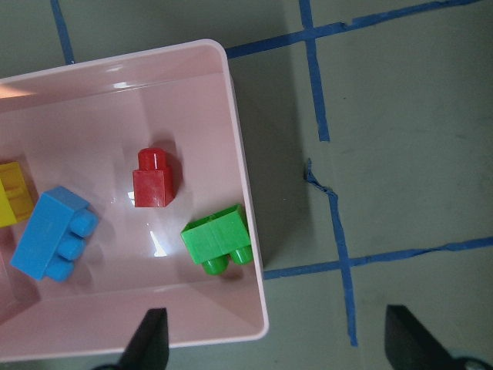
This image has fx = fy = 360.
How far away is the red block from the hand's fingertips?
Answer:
0.231 m
